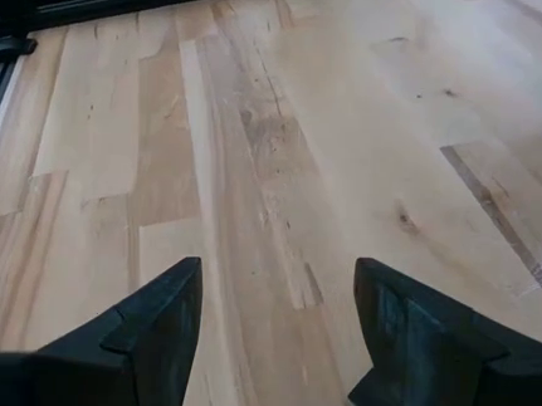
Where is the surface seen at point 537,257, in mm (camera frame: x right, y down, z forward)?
(153, 31, 244)

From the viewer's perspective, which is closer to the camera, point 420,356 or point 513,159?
point 420,356

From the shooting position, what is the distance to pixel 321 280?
24.1 centimetres

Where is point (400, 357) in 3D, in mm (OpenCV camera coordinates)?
(26, 31, 83)

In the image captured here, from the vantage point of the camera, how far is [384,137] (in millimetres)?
317

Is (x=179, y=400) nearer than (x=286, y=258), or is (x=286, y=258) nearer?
(x=179, y=400)

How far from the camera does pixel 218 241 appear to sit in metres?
0.262

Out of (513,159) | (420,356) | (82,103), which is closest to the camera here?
(420,356)

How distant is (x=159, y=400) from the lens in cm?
6.9

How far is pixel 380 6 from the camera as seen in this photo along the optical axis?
0.453 m

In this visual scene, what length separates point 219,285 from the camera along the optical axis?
0.242m

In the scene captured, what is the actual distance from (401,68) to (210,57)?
0.605 feet

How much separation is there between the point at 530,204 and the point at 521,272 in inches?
2.12

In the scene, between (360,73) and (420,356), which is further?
(360,73)

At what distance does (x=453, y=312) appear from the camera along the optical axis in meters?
0.076

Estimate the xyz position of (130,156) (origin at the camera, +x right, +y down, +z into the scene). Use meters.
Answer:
(-0.114, -0.038, 0.320)

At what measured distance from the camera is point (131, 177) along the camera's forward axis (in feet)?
1.002

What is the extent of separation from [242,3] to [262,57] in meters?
0.128

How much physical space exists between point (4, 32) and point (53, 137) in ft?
0.774

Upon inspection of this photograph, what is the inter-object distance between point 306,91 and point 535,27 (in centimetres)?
23.5

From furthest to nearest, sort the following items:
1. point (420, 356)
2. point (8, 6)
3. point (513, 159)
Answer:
point (8, 6) → point (513, 159) → point (420, 356)

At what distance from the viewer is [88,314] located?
0.233 metres
